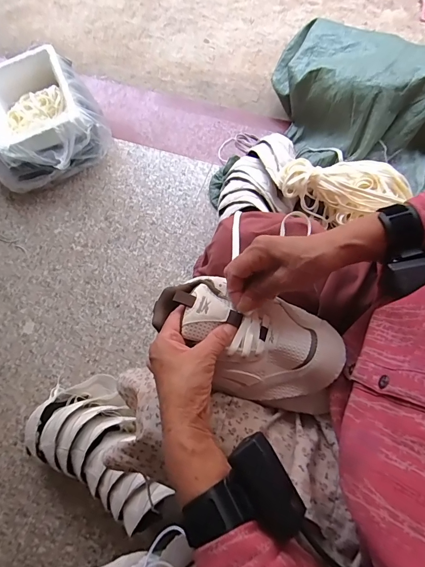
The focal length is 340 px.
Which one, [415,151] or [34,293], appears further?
[34,293]

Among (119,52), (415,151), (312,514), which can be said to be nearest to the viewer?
(312,514)

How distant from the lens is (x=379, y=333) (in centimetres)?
33.0

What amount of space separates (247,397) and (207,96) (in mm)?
1051

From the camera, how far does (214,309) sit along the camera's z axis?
377 millimetres

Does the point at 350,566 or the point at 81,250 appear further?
the point at 81,250

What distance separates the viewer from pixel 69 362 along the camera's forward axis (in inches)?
33.66

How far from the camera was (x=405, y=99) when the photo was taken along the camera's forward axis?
0.736 metres

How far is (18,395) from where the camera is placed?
33.30 inches

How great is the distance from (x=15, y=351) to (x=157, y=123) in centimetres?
78.5

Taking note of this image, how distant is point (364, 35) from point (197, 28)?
0.781m

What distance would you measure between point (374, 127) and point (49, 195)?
3.013 ft

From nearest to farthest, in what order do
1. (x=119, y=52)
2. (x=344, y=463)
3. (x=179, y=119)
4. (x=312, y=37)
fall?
(x=344, y=463) → (x=312, y=37) → (x=179, y=119) → (x=119, y=52)

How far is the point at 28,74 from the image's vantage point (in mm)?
1006

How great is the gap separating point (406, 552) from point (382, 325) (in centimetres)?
17.3

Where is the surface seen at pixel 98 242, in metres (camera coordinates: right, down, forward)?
(-0.326, -0.119, 0.947)

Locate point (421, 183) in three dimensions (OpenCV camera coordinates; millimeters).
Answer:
(479, -232, 762)

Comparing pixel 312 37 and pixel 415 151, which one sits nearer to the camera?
pixel 415 151

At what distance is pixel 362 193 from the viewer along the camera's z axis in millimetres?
692

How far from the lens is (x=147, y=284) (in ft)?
2.937

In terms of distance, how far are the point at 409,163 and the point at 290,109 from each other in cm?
38.4

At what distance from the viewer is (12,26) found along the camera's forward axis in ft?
4.247

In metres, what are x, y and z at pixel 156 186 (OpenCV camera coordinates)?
(-0.169, -0.292, 0.985)
